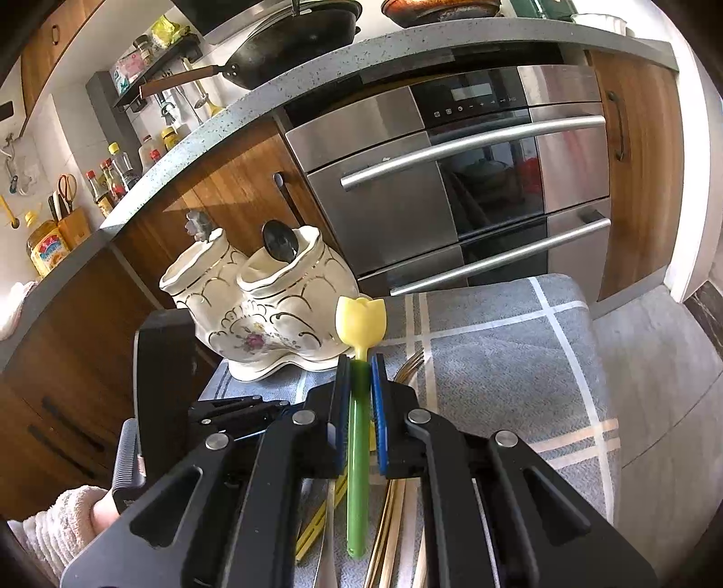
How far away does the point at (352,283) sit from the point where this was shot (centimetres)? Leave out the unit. 23.8
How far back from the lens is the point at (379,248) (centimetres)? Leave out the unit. 48.5
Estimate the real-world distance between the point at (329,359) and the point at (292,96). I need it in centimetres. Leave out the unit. 34.1
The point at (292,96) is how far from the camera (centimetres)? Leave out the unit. 30.0
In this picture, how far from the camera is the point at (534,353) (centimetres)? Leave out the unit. 18.6
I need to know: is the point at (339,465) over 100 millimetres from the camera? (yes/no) no
